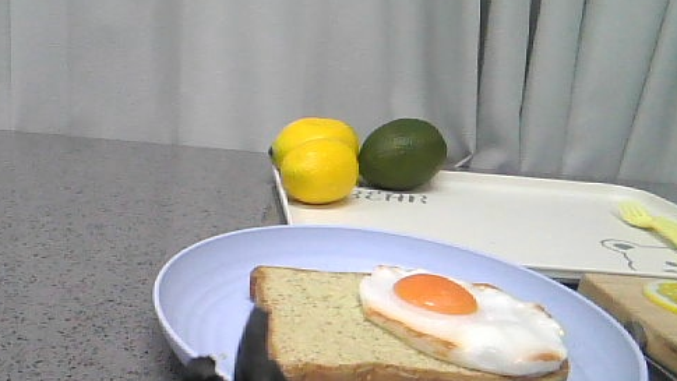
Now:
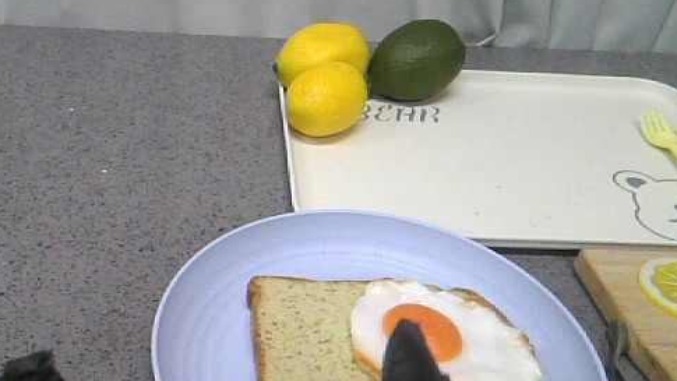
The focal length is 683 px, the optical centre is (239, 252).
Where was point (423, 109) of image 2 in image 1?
[411, 195]
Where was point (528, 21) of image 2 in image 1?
[500, 145]
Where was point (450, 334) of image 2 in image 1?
[464, 296]
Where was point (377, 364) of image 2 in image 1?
[391, 315]
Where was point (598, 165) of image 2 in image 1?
[585, 235]
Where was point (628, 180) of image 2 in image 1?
[616, 245]
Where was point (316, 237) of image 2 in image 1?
[318, 250]
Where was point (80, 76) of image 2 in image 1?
[84, 161]
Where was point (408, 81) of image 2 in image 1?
[395, 167]
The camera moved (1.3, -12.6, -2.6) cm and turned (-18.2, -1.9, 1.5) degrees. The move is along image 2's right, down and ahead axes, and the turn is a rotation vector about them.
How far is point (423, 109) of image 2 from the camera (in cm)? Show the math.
In image 1: (411, 195)
Lens distortion: small
Corrected for the turn = (411, 195) rotated by (18.2, 1.9, -1.5) degrees = (446, -45)
Disparity in y = -45 - 109 = -154 px
Pixels from centre = -45 - 252 = -297 px
Depth = (focal length * move down - pixels from centre * move ahead) / disparity = (683 * (-12.6) - (-297) * (-2.6)) / (-154) = (-8605.8 - 772.2) / (-154) = -9378 / (-154) = 60.9 cm
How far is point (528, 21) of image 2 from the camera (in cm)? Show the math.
In image 1: (500, 145)
Lens distortion: small
Corrected for the turn = (500, 145) rotated by (18.2, 1.9, -1.5) degrees = (551, -110)
Disparity in y = -110 - 21 = -131 px
Pixels from centre = -110 - 252 = -362 px
Depth = (focal length * move down - pixels from centre * move ahead) / disparity = (683 * (-12.6) - (-362) * (-2.6)) / (-131) = (-8605.8 - 941.2) / (-131) = -9547 / (-131) = 72.9 cm
